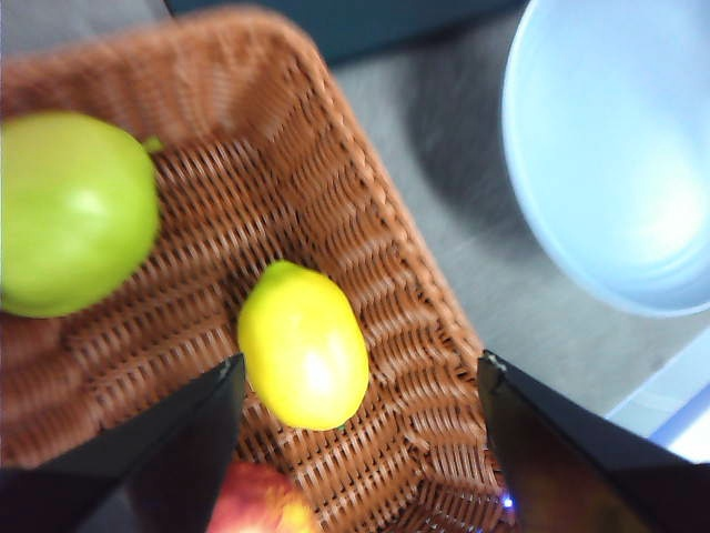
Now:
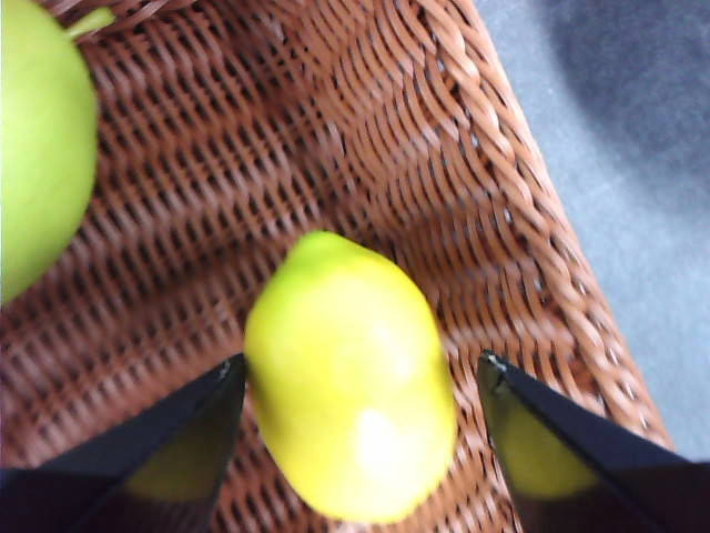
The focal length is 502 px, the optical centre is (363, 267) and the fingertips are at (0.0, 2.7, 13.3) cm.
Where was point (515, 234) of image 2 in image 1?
[400, 259]
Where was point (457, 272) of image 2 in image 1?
[370, 287]
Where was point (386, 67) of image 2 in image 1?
[323, 173]
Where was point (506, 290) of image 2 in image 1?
[399, 294]
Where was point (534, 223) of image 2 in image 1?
[409, 251]
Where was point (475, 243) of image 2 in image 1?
[379, 268]
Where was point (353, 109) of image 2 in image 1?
[303, 196]
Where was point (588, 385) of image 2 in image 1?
[448, 343]
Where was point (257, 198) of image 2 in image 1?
[245, 249]
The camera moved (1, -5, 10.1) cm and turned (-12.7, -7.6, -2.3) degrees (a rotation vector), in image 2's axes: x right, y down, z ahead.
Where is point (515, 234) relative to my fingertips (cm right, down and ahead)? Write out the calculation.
Match in image 1: (400, 259)
Lens distortion: small
Without the rotation = (400, 259) rotated by (12.7, 7.6, 2.3) degrees = (473, 147)
Shift in y = 147 - 234 = -87 px
Pixels from centre = 147 - 267 = -120 px
Depth = (focal length · move down - pixels from centre · move ahead) / shift = (502 · (-5) - (-120) · 10.1) / (-87) = (-2510 - (-1212)) / (-87) = -1298 / (-87) = 14.9 cm
Right of the camera = (x - centre x) · depth / focal length = (515 - 363) · 14.9 / 502 = 4.5 cm
Down from the camera = (y - centre y) · depth / focal length = (234 - 267) · 14.9 / 502 = -1.0 cm
Offset = (right, down, depth) - fingertips = (4.5, -1.0, 14.9) - (0.0, 2.7, 13.3) = (4.5, -3.7, 1.6) cm
If I closed now, would that point be between the fingertips? no
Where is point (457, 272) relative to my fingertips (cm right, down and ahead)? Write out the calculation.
Match in image 1: (370, 287)
Lens distortion: small
Without the rotation = (370, 287) rotated by (12.7, 7.6, 2.3) degrees = (439, 176)
Shift in y = 176 - 272 = -96 px
Pixels from centre = 176 - 267 = -91 px
Depth = (focal length · move down - pixels from centre · move ahead) / shift = (502 · (-5) - (-91) · 10.1) / (-96) = (-2510 - (-919.1)) / (-96) = -1590.9 / (-96) = 16.6 cm
Right of the camera = (x - centre x) · depth / focal length = (457 - 363) · 16.6 / 502 = 3.1 cm
Down from the camera = (y - centre y) · depth / focal length = (272 - 267) · 16.6 / 502 = 0.2 cm
Offset = (right, down, depth) - fingertips = (3.1, 0.2, 16.6) - (0.0, 2.7, 13.3) = (3.1, -2.5, 3.3) cm
If I closed now, would that point be between the fingertips? no
